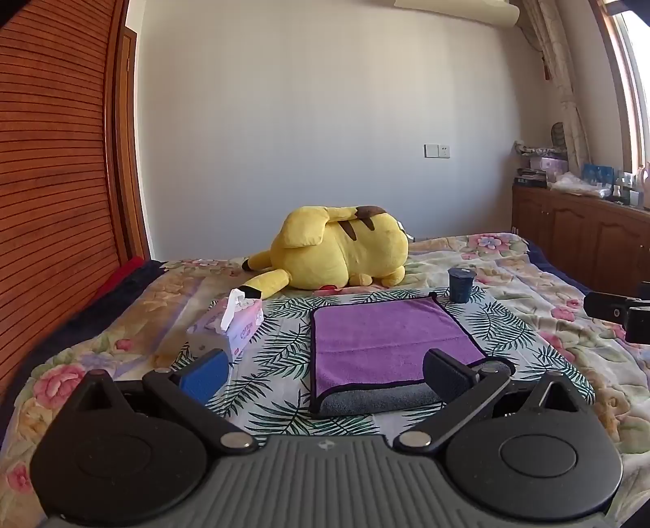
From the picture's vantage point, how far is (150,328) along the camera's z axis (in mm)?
574

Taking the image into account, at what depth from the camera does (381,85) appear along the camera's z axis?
1491 millimetres

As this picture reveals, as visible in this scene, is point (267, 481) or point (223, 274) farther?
point (223, 274)

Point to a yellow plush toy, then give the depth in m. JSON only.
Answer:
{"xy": [337, 254], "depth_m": 0.780}

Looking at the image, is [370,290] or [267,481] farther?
[370,290]

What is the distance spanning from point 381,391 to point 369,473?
0.334 metres

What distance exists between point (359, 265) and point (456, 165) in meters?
1.297

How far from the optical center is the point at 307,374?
0.434 metres

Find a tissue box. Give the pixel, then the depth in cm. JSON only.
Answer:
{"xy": [235, 324], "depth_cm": 48.3}

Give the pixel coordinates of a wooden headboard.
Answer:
(49,182)

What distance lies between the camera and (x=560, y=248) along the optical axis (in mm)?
1292

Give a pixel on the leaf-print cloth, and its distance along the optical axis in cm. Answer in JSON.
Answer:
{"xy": [276, 337], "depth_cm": 54.0}

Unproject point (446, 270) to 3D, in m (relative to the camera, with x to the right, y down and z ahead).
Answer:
(0.361, -0.029, 0.871)

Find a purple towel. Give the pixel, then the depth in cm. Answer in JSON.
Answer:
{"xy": [386, 342], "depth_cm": 49.7}

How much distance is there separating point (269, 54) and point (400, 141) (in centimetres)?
96.1

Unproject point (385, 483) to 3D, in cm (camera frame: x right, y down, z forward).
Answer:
(1.1, 3.9, 4.7)

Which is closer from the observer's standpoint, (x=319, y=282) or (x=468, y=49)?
(x=319, y=282)

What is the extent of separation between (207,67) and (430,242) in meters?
1.643

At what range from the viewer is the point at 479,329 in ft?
1.681

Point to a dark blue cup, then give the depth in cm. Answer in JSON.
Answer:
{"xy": [460, 286], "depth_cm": 61.3}

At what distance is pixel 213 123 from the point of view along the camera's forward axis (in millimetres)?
1532

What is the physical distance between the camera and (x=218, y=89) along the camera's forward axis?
1.461 metres

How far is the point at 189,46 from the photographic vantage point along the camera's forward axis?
4.373 feet
